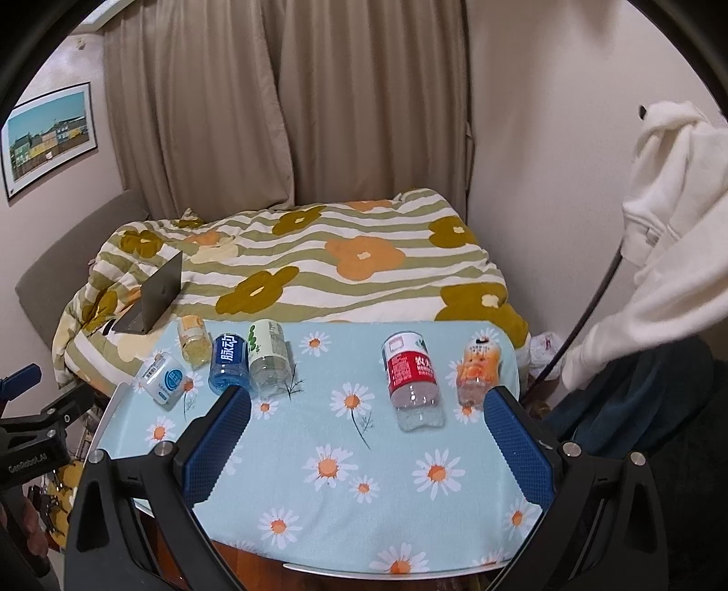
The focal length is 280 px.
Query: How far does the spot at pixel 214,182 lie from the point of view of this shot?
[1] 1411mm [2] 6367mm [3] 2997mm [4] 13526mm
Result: 1
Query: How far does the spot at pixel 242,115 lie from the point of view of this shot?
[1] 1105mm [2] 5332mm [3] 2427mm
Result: 1
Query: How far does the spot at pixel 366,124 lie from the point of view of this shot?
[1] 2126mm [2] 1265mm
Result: 2
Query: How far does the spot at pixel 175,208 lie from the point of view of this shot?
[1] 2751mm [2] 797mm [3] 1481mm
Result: 3
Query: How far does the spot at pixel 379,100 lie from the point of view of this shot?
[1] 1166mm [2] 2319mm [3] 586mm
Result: 1
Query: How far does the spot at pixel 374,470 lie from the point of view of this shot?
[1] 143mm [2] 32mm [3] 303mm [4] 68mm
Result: 3
